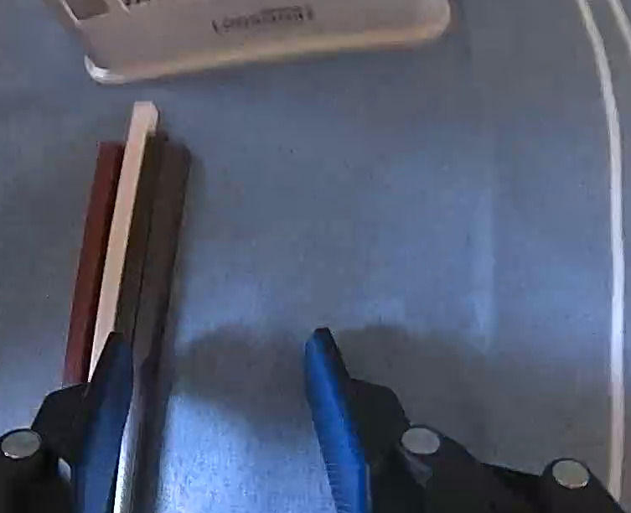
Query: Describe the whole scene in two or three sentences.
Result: A gripper with two blue-padded black fingers is open above a grey-blue surface. On the left, several long, thin sticks or bars in reddish brown, pale tan and darker tones lie side by side, close to the left finger. A pale object with dark lettering is partly visible at the top, and light curved lines run down the right side.
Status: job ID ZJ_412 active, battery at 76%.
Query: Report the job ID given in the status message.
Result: The job ID is ZJ_412.
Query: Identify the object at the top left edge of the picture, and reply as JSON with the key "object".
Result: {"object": "pale, light-coloured container or box with rounded corners and dark lettering, partly out of view"}
Query: How far would I have to move to get from pixel column 311, row 307 to the point at column 397, row 217 in a straight line?
Result: 35 mm
Query: From where this photo was taken, how far away is the point at column 397, row 217?
Result: 143 mm
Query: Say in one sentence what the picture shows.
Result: The picture shows an open gripper with blue-padded fingers over a grey-blue surface, next to a group of long thin bars and below a pale object with lettering.
Query: what depth is pixel column 18, row 179 at
Result: 158 mm
